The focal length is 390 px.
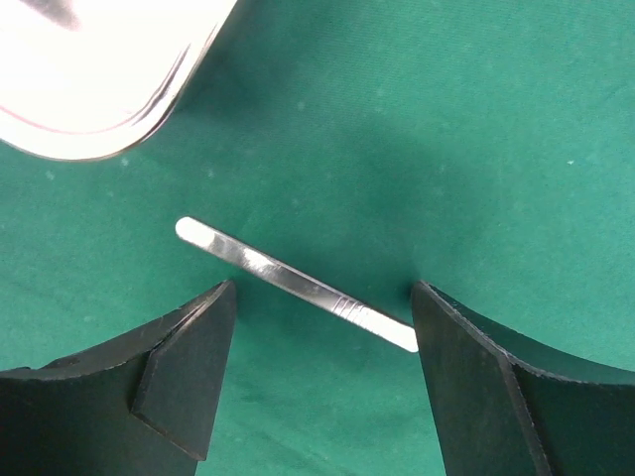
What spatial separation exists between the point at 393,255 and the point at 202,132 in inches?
3.09

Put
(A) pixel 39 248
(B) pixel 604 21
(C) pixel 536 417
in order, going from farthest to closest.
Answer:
1. (A) pixel 39 248
2. (B) pixel 604 21
3. (C) pixel 536 417

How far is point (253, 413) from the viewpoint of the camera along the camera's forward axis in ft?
0.550

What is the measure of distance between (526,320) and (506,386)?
9.3 cm

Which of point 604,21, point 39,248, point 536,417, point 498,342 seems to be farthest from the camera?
point 39,248

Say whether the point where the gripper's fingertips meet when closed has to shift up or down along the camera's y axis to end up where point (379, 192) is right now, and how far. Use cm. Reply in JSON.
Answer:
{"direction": "up", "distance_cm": 3.6}

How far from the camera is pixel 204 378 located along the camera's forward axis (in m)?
0.113

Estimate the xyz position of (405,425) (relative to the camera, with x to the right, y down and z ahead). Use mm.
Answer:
(35, 80, 171)

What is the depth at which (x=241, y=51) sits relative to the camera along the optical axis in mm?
119

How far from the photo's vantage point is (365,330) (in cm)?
15.4

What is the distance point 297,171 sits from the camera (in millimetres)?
132

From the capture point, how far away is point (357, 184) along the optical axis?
13.4 centimetres

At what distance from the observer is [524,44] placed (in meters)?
0.118

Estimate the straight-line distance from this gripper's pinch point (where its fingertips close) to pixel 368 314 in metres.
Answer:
0.021

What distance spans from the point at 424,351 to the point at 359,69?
9.3 centimetres

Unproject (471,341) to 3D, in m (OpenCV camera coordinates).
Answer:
(0.033, 0.022, 0.089)

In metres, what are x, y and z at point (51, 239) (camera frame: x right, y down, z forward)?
(-0.100, -0.002, 0.141)

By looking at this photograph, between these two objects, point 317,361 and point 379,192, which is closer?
point 379,192

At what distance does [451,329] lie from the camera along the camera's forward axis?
0.102m

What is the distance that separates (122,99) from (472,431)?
0.452 ft

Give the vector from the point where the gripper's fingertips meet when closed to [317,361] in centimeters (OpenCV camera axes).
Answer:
(-0.2, 3.0, 1.0)

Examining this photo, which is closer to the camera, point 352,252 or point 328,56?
point 328,56

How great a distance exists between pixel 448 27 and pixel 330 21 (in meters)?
0.036

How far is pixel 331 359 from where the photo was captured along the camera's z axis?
0.159 meters

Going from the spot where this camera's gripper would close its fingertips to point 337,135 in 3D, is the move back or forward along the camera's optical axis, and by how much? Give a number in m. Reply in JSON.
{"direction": "back", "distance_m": 0.021}

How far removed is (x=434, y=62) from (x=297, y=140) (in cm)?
4.9
